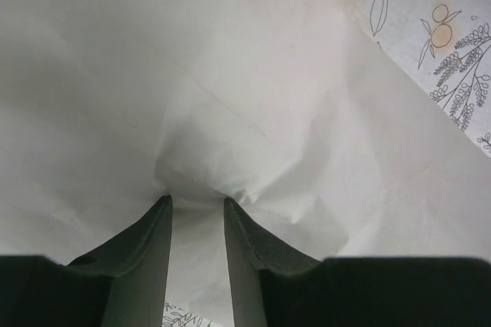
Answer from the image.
Q1. Relative to my fingertips, how far to the side is the paper located at [99, 105]? In cm, please. A rough figure will do.
A1. left by 5cm

Q2. How far ahead, along the approach direction, is the paper located at [99, 105] from the gripper fingers? In cm, please. A rough figure will do.
A2. approx. 3cm

